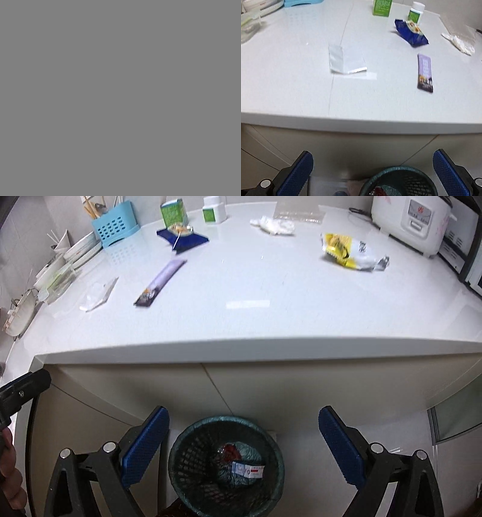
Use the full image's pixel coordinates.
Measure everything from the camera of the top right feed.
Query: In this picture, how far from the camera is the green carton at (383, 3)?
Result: Its depth is about 36.1 centimeters.
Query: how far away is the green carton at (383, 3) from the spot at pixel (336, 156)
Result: Best guess: 44.2 centimeters.
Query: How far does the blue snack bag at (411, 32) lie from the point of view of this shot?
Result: Somewhere near 29.7 centimeters.
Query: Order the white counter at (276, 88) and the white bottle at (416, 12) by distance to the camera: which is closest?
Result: The white counter is closer to the camera.
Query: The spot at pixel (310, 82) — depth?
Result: Looks like 21.3 centimeters.
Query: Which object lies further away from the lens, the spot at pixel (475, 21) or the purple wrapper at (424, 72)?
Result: That's the spot at pixel (475, 21).
